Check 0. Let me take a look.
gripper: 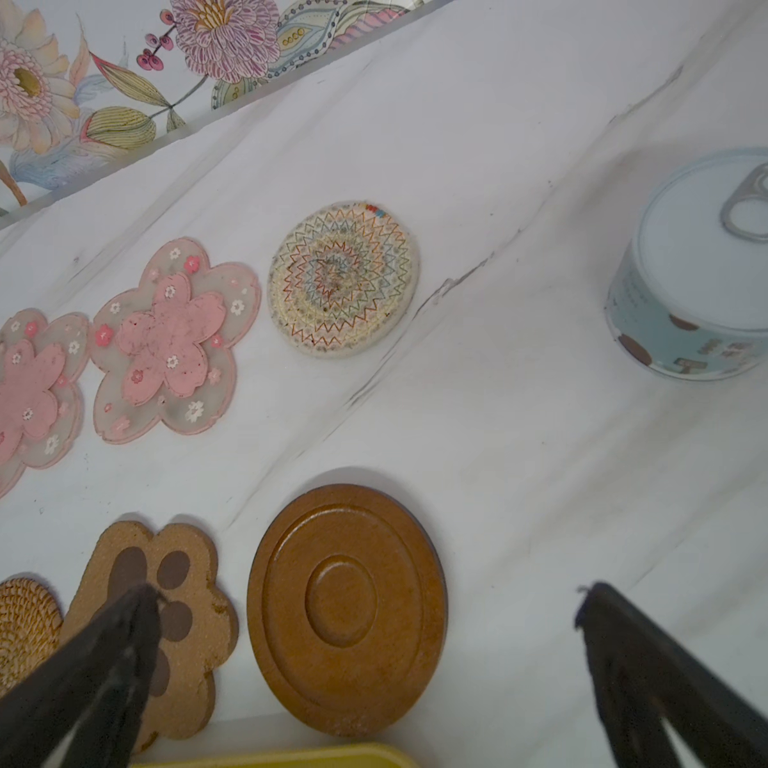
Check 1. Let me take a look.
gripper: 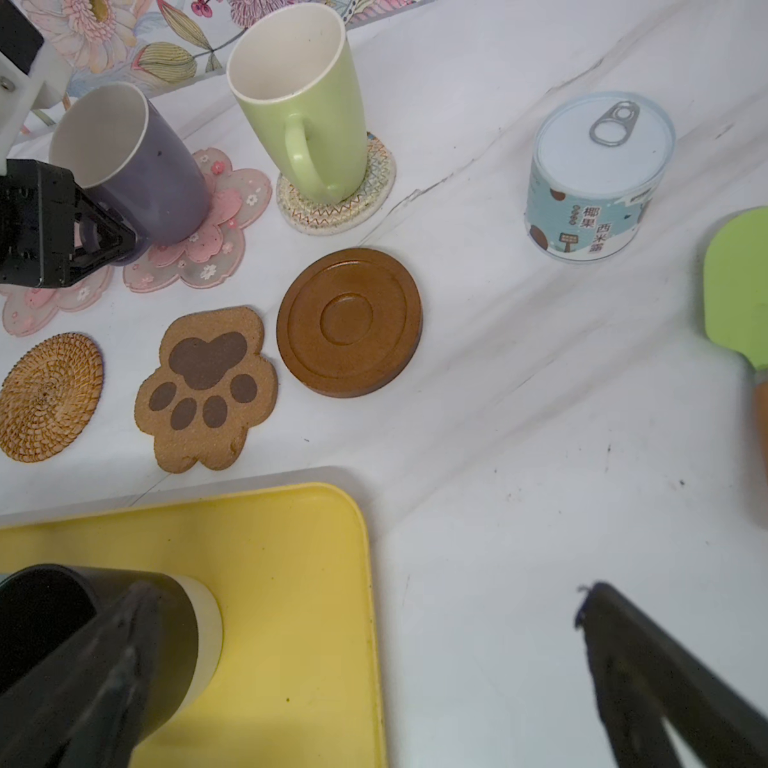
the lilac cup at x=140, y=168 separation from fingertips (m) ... 0.330
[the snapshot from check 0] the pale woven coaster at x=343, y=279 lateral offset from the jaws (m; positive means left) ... 0.011
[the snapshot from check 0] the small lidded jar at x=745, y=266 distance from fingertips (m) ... 0.178
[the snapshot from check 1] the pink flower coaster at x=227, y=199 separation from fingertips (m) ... 0.378
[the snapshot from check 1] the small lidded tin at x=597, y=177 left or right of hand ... right
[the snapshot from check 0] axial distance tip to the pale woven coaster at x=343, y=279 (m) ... 0.212
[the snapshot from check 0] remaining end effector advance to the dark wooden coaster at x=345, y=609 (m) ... 0.085
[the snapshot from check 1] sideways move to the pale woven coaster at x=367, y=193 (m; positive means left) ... -0.006
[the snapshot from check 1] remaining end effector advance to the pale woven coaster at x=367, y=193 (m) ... 0.309
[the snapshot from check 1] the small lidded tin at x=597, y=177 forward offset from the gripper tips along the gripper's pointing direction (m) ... 0.198
